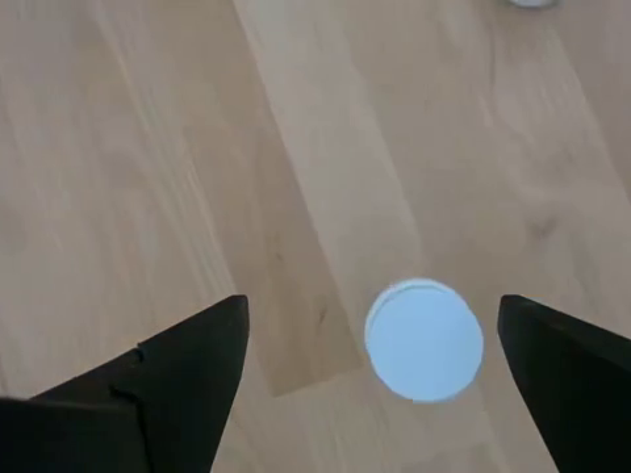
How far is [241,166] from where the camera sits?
0.22 metres

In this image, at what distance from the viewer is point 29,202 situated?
236 millimetres

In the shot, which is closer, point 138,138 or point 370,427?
point 370,427

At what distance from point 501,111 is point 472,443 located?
0.502ft

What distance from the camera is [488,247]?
192 millimetres

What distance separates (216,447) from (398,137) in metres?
0.16

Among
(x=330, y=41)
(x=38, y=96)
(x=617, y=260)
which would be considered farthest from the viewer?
(x=38, y=96)

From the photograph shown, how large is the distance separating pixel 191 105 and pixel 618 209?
21.1cm

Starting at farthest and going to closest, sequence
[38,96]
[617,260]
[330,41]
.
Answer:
[38,96]
[330,41]
[617,260]

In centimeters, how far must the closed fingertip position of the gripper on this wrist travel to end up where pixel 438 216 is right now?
10.3

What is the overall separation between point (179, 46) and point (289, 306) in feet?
0.48

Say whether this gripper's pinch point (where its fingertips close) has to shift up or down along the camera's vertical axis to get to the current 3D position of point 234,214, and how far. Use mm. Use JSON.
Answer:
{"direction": "up", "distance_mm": 30}

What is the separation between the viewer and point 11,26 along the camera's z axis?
9.65 inches

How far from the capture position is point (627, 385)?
6.3 cm

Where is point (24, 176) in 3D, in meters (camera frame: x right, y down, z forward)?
(-0.160, -0.033, 0.238)

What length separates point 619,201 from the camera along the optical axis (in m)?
0.18

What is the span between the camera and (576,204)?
187 mm

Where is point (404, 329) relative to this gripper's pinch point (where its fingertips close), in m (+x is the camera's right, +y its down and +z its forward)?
(0.013, 0.010, 0.022)

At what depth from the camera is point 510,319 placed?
98mm

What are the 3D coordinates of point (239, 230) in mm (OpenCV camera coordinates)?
(-37, -3, 214)

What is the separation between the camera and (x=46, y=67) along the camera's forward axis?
0.786 feet

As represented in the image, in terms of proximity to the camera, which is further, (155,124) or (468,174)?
(155,124)

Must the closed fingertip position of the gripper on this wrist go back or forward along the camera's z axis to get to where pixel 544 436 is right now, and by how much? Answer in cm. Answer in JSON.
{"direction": "back", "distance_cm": 2.3}

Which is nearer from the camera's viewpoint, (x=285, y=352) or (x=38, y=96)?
(x=285, y=352)

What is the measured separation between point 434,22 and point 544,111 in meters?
0.07

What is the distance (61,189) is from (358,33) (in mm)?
177

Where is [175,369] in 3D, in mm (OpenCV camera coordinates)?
(-22, 21, 69)
